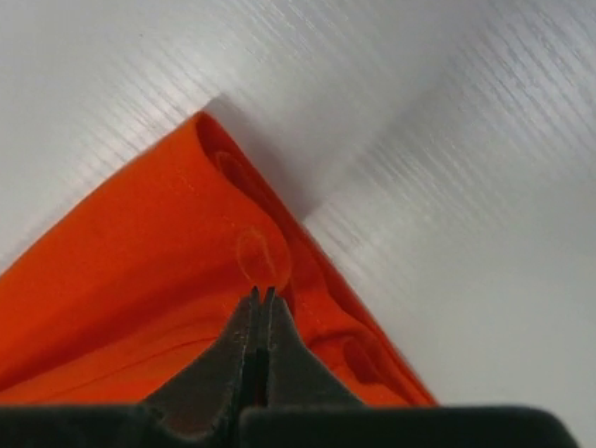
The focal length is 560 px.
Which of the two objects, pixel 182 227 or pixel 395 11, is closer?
pixel 395 11

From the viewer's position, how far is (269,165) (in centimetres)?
18.4

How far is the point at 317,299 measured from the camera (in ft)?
0.641

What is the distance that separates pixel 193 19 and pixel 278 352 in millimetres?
112

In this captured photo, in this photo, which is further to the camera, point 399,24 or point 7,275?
point 7,275

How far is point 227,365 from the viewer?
0.317ft

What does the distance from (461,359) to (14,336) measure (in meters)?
0.174

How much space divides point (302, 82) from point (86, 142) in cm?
7.8

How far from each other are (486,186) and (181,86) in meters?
0.103

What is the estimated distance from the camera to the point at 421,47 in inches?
6.43

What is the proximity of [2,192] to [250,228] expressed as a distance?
0.318 feet

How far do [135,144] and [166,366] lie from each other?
0.085m

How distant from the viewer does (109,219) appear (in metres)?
0.193

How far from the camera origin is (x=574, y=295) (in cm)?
19.0

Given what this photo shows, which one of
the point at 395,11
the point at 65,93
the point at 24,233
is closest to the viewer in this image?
the point at 395,11

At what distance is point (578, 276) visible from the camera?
0.187 metres

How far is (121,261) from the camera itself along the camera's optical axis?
0.639 ft

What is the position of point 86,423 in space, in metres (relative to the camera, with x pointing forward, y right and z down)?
(0.033, -0.013, 0.012)

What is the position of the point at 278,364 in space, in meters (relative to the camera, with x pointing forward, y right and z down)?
(0.097, -0.004, 0.025)

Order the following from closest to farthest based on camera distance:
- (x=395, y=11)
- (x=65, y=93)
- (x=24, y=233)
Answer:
(x=395, y=11), (x=65, y=93), (x=24, y=233)

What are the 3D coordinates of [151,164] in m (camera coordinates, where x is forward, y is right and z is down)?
(0.185, -0.049, -0.020)

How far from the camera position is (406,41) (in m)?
0.163

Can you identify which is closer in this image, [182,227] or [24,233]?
[182,227]
